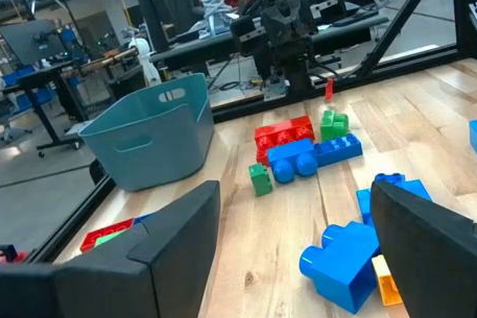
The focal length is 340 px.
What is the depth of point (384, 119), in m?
0.550
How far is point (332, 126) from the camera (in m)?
0.514
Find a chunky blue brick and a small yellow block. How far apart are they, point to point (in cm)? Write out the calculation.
Chunky blue brick: at (340, 148), depth ≈ 46.5 cm
Small yellow block: at (389, 297), depth ≈ 25.3 cm
Offset across the image ≈ 10.4 cm
Depth offset = 46.5 - 25.3 = 21.2 cm
Total distance = √(offset across the image² + depth offset²) = √(10.4² + 21.2²) = 23.6 cm
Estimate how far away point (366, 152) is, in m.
0.469
